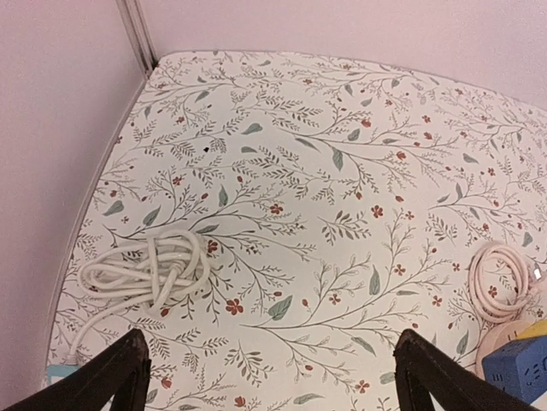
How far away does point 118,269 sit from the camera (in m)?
0.280

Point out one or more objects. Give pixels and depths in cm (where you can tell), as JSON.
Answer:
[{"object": "table", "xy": [342, 111], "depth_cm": 43.4}, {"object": "white cable", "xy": [145, 270]}]

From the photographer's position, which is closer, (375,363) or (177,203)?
(375,363)

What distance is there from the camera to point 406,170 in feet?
1.253

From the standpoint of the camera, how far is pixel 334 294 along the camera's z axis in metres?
0.306

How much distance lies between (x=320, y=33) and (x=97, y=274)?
52.4 cm

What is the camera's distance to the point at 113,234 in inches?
13.42

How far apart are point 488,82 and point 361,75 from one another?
1.001ft

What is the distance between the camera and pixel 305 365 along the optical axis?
27.0 centimetres

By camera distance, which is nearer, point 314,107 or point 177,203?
point 177,203

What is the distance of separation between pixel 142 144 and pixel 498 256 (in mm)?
546

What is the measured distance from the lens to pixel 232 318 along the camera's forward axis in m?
0.295

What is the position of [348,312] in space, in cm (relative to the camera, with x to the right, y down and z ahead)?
(8.4, 12.2, 29.5)

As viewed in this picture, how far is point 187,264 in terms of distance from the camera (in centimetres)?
28.0

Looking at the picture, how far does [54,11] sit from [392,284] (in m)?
0.563

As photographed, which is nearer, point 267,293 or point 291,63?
point 267,293

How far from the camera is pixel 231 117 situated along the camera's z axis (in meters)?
0.430

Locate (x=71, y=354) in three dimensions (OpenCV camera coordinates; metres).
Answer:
(-0.242, 0.186, 0.262)
